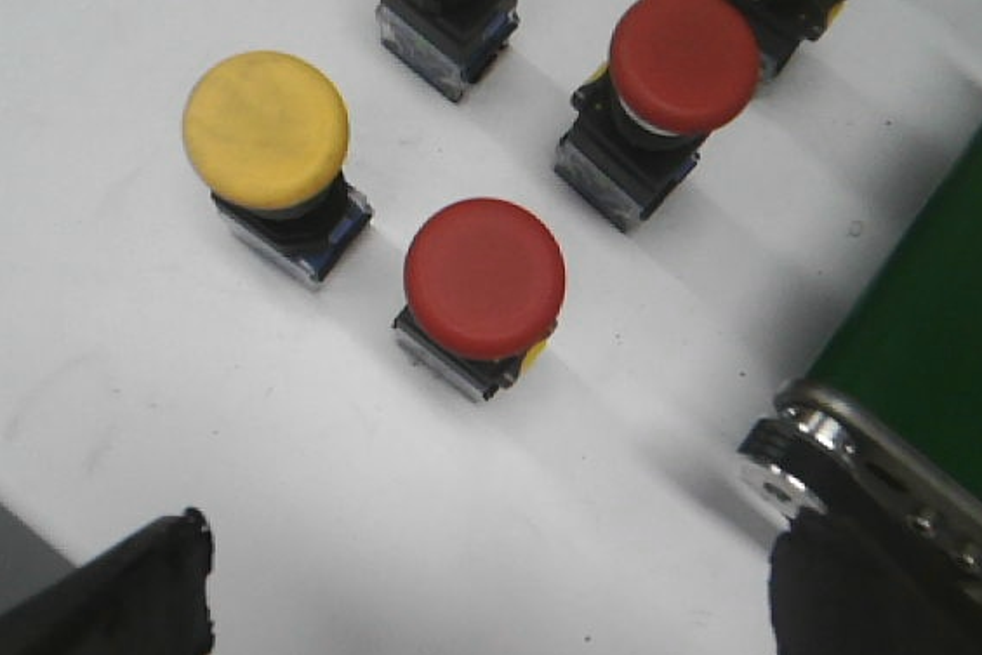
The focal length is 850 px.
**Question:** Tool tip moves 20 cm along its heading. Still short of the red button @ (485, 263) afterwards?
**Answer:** No.

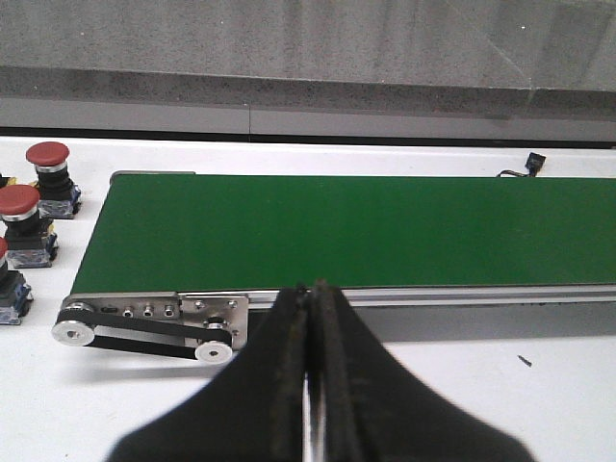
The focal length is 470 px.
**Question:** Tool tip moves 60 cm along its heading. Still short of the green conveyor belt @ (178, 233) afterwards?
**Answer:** No.

